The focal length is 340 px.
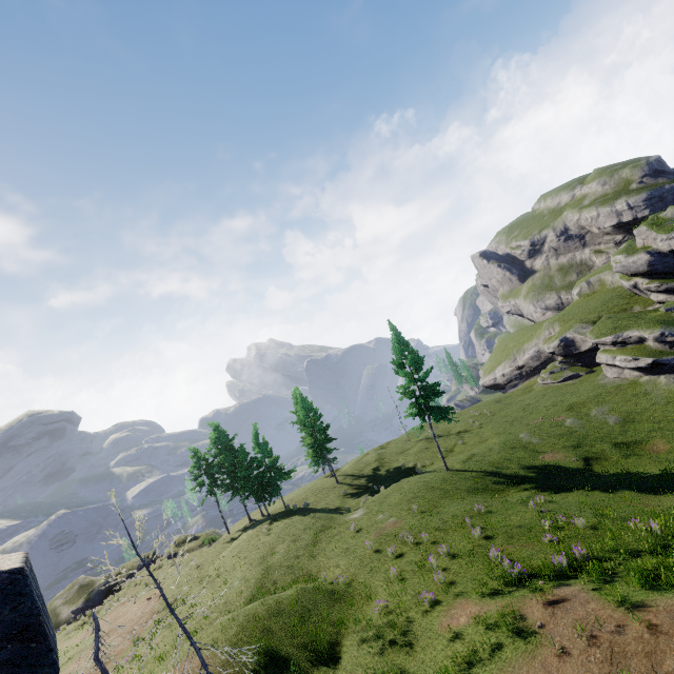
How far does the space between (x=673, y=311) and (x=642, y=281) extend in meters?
5.56

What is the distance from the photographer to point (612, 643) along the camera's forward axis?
10.1 m

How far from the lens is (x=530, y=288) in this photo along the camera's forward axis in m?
69.2

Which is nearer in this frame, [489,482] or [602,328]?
[489,482]

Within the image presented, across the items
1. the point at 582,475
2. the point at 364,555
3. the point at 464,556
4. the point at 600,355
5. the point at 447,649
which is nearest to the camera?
the point at 447,649

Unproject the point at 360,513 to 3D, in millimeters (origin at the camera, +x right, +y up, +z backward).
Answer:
(2060, -15335, -29297)

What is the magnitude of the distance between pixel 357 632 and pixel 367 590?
3.71m

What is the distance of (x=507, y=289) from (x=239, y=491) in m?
69.7

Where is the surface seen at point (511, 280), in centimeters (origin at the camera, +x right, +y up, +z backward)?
(3847, 1243, -7438)

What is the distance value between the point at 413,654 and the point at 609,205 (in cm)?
6982

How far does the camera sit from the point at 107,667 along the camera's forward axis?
2372 centimetres

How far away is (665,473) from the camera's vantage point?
22.8 meters

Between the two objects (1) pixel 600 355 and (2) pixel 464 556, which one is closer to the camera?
(2) pixel 464 556

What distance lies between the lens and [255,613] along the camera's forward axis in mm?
17859

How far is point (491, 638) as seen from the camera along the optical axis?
12.1 m

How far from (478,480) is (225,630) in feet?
68.5

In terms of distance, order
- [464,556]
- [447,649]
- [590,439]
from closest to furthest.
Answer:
1. [447,649]
2. [464,556]
3. [590,439]

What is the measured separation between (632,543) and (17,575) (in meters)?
22.2

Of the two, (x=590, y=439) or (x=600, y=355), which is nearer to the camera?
(x=590, y=439)

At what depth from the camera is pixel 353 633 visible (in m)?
15.9

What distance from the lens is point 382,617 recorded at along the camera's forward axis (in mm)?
15922

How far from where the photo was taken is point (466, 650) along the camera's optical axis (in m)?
12.2

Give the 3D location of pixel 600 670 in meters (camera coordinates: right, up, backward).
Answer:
(7.52, -9.50, -9.60)
